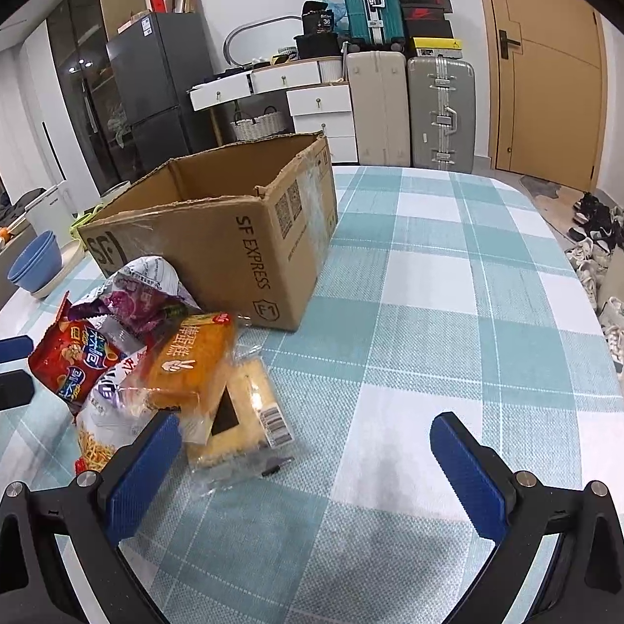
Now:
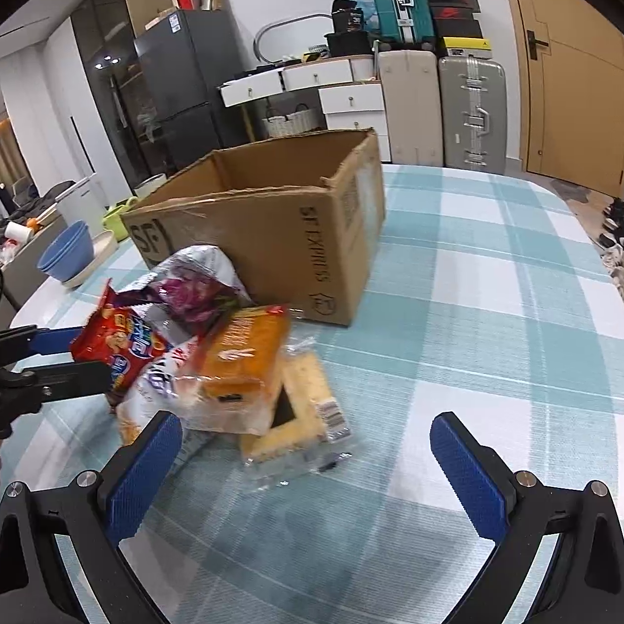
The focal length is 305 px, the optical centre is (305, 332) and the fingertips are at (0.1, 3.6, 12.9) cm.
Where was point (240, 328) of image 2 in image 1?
[186, 337]
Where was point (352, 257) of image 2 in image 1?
[292, 263]
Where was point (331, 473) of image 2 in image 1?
[275, 477]
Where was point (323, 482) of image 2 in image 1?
[268, 486]
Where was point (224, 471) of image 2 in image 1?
[175, 476]
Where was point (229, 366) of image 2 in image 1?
[171, 377]
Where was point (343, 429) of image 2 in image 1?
[283, 434]
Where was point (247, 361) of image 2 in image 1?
[187, 372]
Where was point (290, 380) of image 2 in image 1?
[235, 387]
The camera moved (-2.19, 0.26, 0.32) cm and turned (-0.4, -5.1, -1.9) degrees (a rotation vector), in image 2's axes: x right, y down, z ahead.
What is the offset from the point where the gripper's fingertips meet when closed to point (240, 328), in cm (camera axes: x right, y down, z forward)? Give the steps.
In image 1: (186, 337)
Lens distortion: too large to triangulate
Depth ~ 21.0 cm
Right of the camera = (x - centre x) * depth / focal length = (240 - 305) * 21.0 / 305 = -4.5 cm
Down from the camera = (y - centre y) * depth / focal length = (328 - 332) * 21.0 / 305 = -0.3 cm
From the fingertips = (right, down, depth) - fingertips = (-4.5, -0.3, 21.0) - (0.1, 3.6, 12.9) = (-4.6, -3.9, 8.1) cm
Is that point where the fingertips would close? no
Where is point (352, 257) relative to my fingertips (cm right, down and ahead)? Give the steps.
In image 1: (292, 263)
Lens distortion: small
Without the rotation = (292, 263) rotated by (0.4, 5.1, 1.9) degrees = (321, 261)
Shift in x = 321 - 352 = -31 px
Pixels from centre = 321 - 305 = 16 px
Depth = (focal length * move right - pixels from centre * move ahead) / shift = (305 * (-2.19) - 16 * 0.32) / (-31) = (-667.95 - 5.12) / (-31) = -673.07 / (-31) = 21.7 cm
Right of the camera ~ 3.4 cm
Down from the camera ~ -5.5 cm
From the fingertips = (right, down, depth) - fingertips = (3.4, -5.5, 21.7) - (0.1, 3.6, 12.9) = (3.3, -9.1, 8.8) cm
Is that point where the fingertips would close? no
